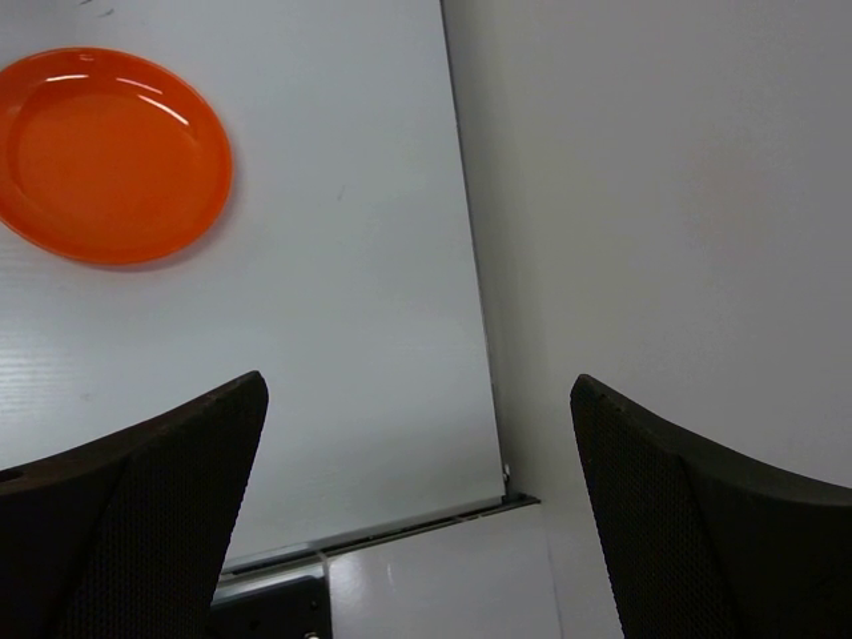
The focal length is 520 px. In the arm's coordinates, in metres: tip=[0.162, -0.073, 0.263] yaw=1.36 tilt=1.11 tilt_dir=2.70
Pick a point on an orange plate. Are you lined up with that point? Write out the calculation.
Orange plate: at (116, 153)
Spot straight below the gripper: (280, 402)
Gap right in the picture ≈ -0.121 m
Gap up in the picture ≈ 0.164 m
Picture right, in the arm's axes = (cos(yaw), sin(yaw)) = (cos(1.36), sin(1.36)) = (0.209, 0.978)
Picture up, in the arm's axes = (-sin(yaw), cos(yaw)) = (-0.978, 0.209)
Move = gap right × picture right + gap up × picture up = -0.121 × (0.209, 0.978) + 0.164 × (-0.978, 0.209) = (-0.186, -0.084) m
Target = tip + move = (0.162, -0.073) + (-0.186, -0.084) = (-0.024, -0.157) m
Length of the move = √((-0.186)² + (-0.084)²) = 0.204 m
Lined up (within 0.02 m)? 0.204 ≥ 0.02, so no
